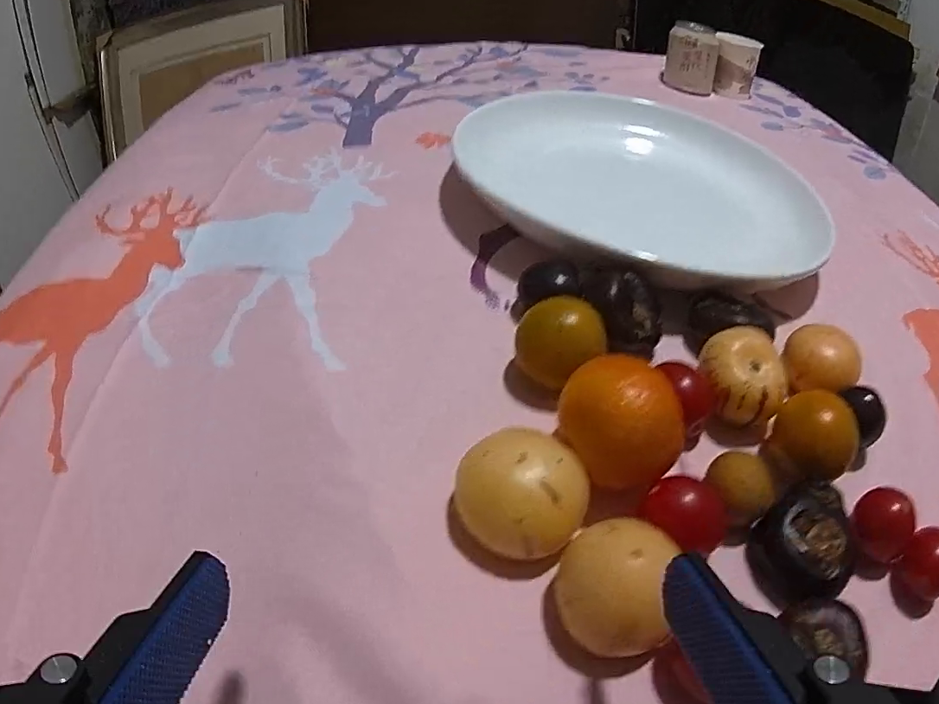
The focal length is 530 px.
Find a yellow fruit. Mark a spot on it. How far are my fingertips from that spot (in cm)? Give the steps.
Where the fingertips would meet: at (443, 548), depth: about 13.1 cm
Yellow fruit: at (560, 334), depth: about 19.7 cm
Ahead = object depth - fingertip depth = 19.7 - 13.1 = 6.6 cm
Right of the fingertips: about 4.4 cm
Down from the fingertips: about -6.3 cm
Distance = sqrt(ahead^2 + right^2 + down^2) = sqrt(6.6^2 + 4.4^2 + (-6.3)^2) = 10.1 cm
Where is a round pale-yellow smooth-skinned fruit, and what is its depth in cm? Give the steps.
Position in the image: (521, 489)
Edge pixels: (481, 545), (559, 441)
Span in the image = sqrt((559 - 481)^2 + (545 - 441)^2) = 130 px
Actual span: about 4.0 cm
Depth = focal length * actual span / span in the image = 530 * 4.0 / 130 = 16.3 cm
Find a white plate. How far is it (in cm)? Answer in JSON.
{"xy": [641, 181], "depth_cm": 33.3}
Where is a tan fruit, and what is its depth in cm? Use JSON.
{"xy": [743, 365], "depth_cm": 18.6}
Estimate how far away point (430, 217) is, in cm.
30.6
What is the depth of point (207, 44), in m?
1.082
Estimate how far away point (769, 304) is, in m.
0.256
